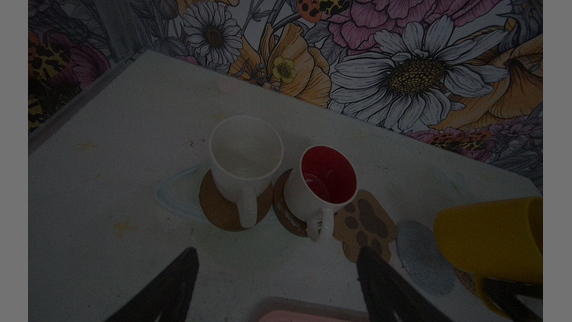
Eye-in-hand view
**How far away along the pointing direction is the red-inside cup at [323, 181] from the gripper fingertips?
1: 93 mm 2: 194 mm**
2

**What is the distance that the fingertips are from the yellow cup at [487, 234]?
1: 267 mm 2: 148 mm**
1

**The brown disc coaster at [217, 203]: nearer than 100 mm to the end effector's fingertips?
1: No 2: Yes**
1

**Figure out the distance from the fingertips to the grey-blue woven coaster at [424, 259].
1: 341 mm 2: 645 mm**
1

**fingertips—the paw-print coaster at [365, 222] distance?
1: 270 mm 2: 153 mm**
1

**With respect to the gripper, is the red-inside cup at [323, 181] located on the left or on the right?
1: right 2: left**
1

